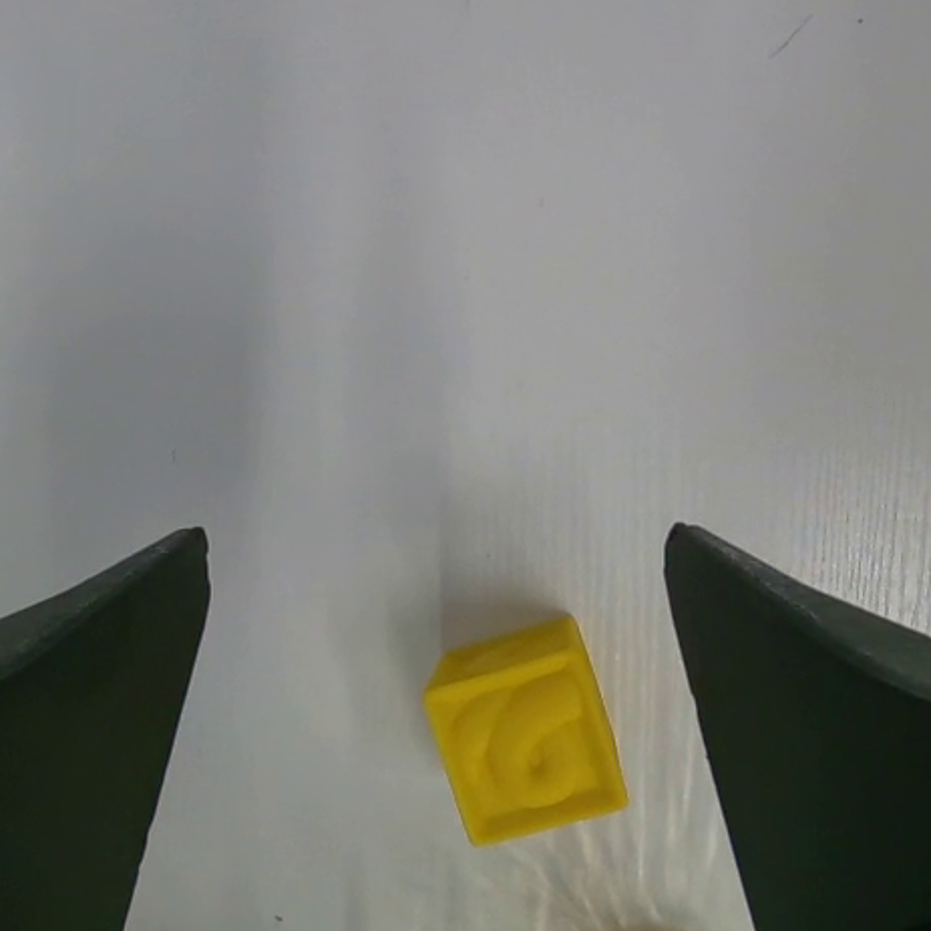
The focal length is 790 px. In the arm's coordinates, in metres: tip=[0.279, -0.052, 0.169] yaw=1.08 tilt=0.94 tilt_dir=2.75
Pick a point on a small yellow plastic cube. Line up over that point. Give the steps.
Small yellow plastic cube: pixel (527, 755)
Spot straight below the gripper: (500, 519)
Offset right in the image ≈ 0.011 m
Offset up in the image ≈ -0.074 m
Image right, in the arm's axes = (cos(yaw), sin(yaw)) = (cos(1.08), sin(1.08)) = (0.471, 0.882)
Image up, in the arm's axes = (-sin(yaw), cos(yaw)) = (-0.882, 0.471)
Move = offset right × image right + offset up × image up = 0.011 × (0.471, 0.882) + (-0.074) × (-0.882, 0.471) = (0.070, -0.025) m
Goal = tip + move = (0.279, -0.052) + (0.070, -0.025) = (0.349, -0.077) m
Length of the move = √(0.070² + (-0.025)²) = 0.074 m
Lined up before the move (within 0.02 m)? 0.074 ≥ 0.02, so no
